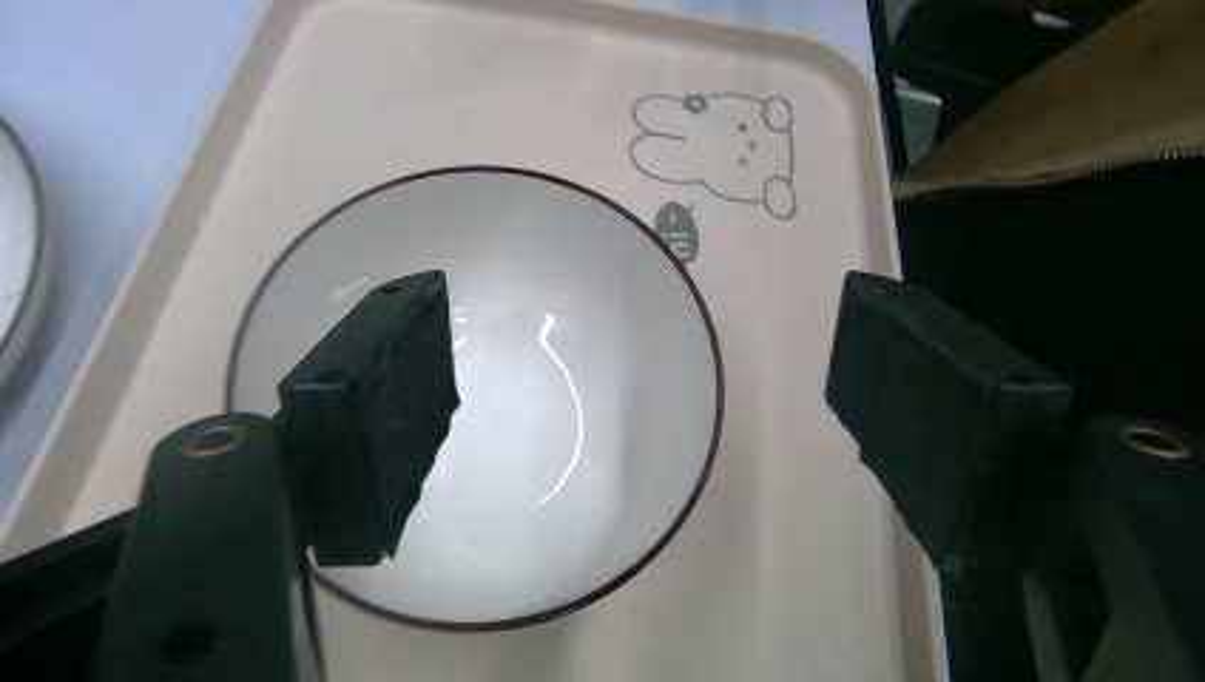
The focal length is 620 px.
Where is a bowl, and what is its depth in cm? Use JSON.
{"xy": [564, 487], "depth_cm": 19.7}
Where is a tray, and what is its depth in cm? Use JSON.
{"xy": [603, 95], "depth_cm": 26.8}
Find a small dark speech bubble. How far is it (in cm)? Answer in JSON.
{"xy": [674, 220], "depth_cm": 24.4}
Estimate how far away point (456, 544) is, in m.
0.186
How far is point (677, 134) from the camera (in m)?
0.263
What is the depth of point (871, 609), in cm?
19.1
